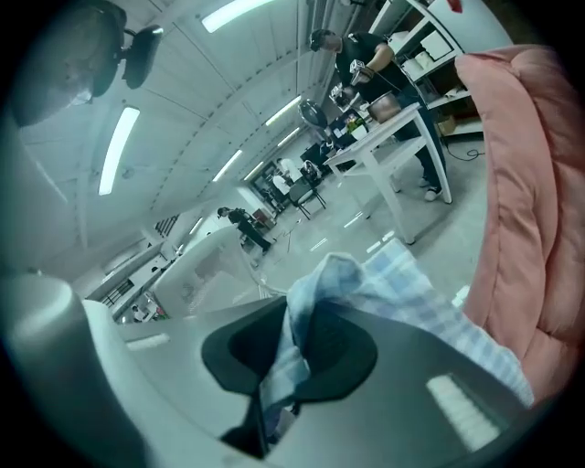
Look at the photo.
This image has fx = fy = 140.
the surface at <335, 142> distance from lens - 36.1 in
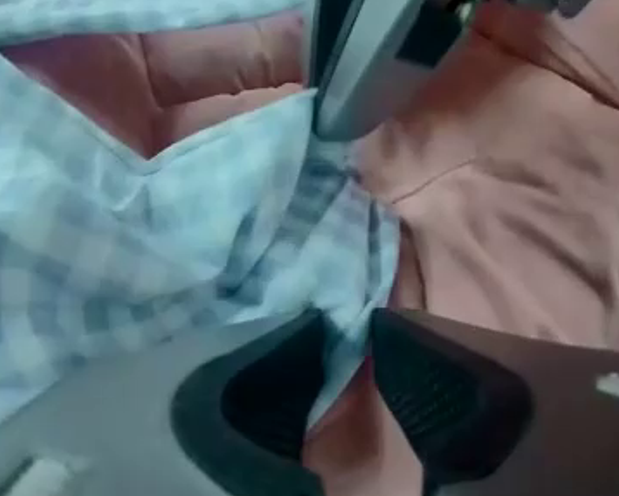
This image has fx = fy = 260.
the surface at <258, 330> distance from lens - 3.4 in
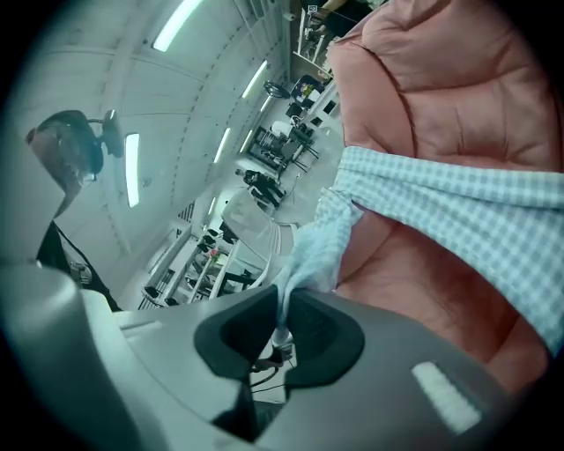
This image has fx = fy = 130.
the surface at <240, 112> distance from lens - 148.8 in
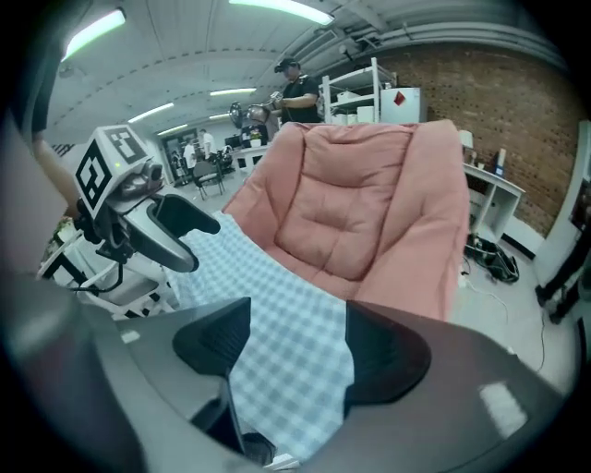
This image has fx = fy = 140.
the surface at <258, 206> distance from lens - 18.4 in
